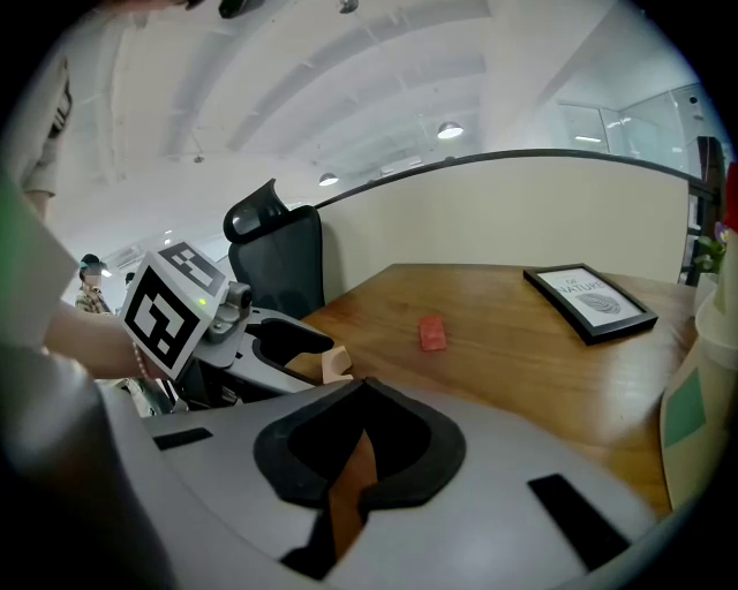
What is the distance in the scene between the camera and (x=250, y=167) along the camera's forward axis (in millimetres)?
3301

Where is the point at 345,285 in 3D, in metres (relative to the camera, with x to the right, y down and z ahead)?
(-0.088, -0.028, 0.718)

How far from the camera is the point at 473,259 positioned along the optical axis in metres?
0.46

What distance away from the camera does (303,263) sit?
0.58 m

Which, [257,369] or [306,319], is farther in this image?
[306,319]

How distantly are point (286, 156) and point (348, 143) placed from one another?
1.75 meters

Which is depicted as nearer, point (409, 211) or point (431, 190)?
point (431, 190)

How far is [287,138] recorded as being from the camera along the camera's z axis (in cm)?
320.0

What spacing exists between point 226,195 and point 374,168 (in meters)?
4.50

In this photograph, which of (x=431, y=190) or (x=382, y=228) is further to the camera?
(x=382, y=228)

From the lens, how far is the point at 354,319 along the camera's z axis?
0.32m

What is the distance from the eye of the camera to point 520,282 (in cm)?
26.5

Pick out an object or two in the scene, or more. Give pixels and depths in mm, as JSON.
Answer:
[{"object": "red block", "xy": [432, 334], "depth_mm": 205}, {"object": "black office chair", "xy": [277, 258], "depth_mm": 619}]

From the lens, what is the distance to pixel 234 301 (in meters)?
0.14

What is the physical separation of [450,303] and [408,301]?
79mm

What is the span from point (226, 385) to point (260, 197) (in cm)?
66.6

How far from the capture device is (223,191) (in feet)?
9.99

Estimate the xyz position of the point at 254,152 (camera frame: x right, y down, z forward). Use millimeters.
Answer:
(-2787, -3465, 3183)
